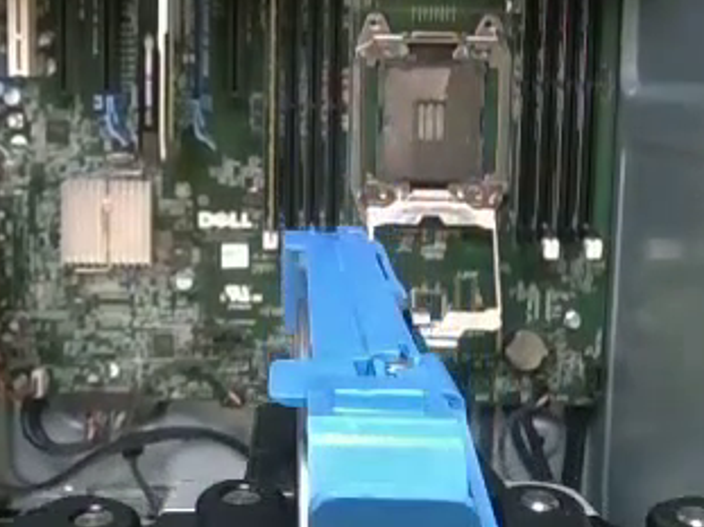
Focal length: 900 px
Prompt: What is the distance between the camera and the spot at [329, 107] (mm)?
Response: 435 mm.

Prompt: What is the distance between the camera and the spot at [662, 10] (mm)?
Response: 407 mm.

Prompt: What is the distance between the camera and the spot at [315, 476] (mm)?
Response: 108 mm.

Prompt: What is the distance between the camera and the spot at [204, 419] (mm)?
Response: 480 mm.

